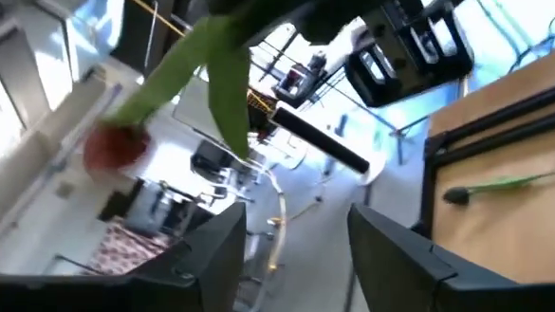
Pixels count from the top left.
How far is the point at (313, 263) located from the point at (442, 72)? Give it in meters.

They're about 2.49 meters apart.

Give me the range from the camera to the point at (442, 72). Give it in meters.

Roughly 0.16 meters from the viewpoint.

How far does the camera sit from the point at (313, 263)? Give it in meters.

About 2.47 meters.

